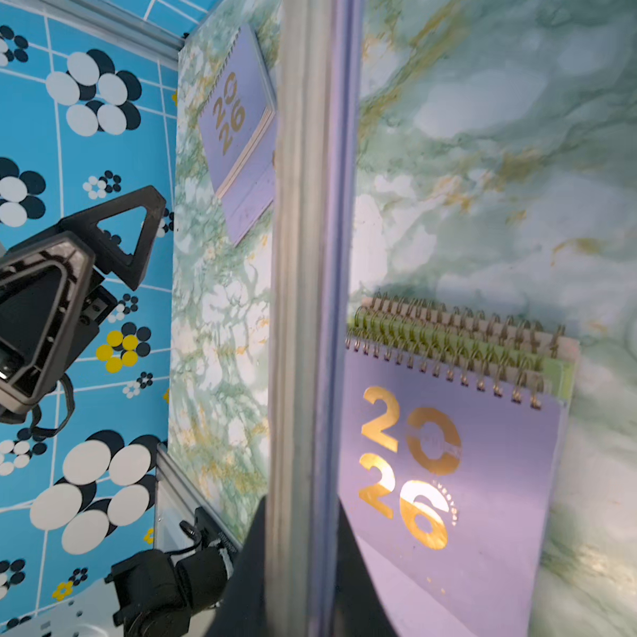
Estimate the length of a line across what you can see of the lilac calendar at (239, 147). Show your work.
True span ≈ 23.2 cm
Edge pixels: (232, 45), (245, 234)
Span in the image = √((245 - 232)² + (234 - 45)²) = 189 px
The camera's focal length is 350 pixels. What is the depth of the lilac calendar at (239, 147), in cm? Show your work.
Distance from the camera = focal length × true span / span in the image = 350 × 23.2 / 189 = 43.0 cm
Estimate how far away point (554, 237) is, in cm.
20.2
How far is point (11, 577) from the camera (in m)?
0.60
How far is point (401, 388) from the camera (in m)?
0.22
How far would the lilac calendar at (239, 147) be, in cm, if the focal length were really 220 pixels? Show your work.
Distance from the camera = focal length × true span / span in the image = 220 × 23.2 / 189 = 27.0 cm
